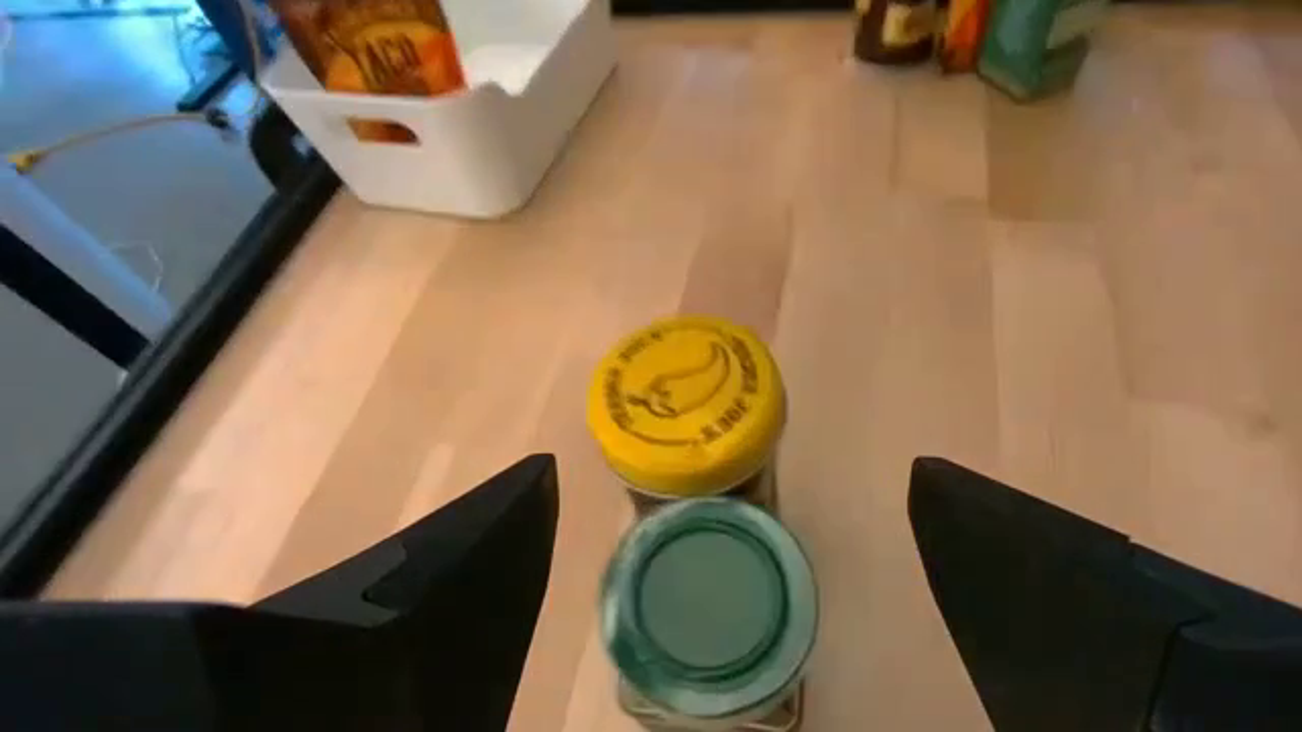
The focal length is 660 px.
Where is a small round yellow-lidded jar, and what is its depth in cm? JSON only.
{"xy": [684, 403], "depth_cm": 15.7}
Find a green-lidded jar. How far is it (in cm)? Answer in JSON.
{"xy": [708, 596], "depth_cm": 13.2}
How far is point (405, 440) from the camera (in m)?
0.298
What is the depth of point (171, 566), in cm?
27.8
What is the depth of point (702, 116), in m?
0.404
